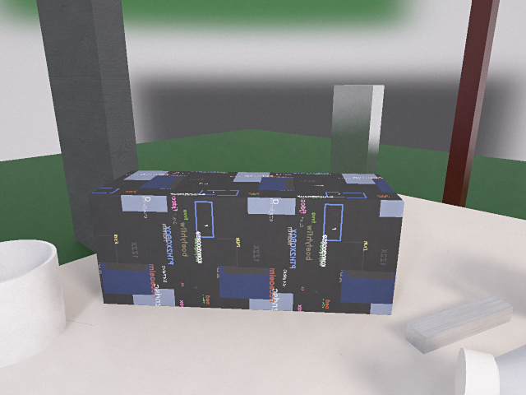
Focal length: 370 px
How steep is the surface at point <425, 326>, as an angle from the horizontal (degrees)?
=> 0°
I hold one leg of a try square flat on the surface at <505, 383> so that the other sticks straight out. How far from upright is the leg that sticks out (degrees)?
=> 52°
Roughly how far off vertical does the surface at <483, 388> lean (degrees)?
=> 33°
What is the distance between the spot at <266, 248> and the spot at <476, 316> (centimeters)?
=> 16 cm
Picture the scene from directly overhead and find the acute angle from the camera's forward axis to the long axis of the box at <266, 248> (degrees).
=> 86°
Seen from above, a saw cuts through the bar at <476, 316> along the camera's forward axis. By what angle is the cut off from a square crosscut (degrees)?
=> 24°
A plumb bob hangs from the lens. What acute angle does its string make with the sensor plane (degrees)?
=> 17°
